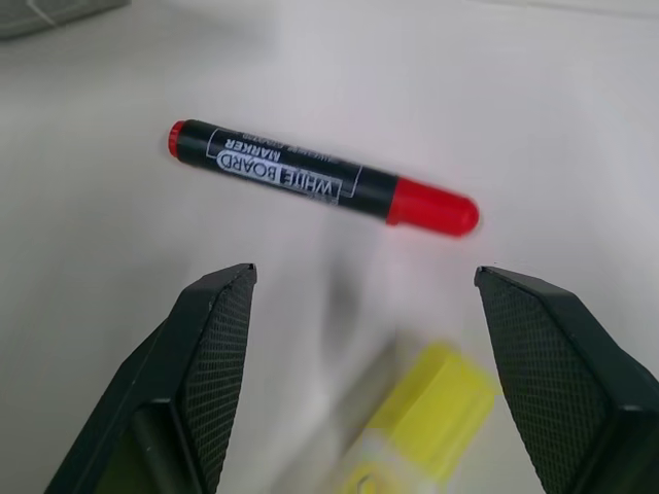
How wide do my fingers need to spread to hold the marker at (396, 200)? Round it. 2 cm
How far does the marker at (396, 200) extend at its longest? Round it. 13 cm
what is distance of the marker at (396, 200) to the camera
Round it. 16 cm
